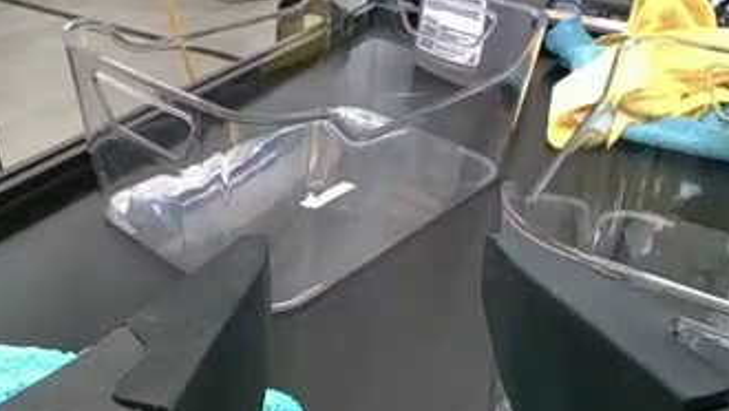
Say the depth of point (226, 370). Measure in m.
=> Point (226, 370) sits about 0.076 meters away.
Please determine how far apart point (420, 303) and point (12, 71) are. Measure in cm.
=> About 295.5 centimeters apart.
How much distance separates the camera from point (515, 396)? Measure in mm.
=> That's 97 millimeters.
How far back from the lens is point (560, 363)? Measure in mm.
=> Close to 84 millimeters.
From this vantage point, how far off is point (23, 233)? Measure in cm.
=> The depth is 38.6 centimeters.
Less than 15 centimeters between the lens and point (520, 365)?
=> Yes
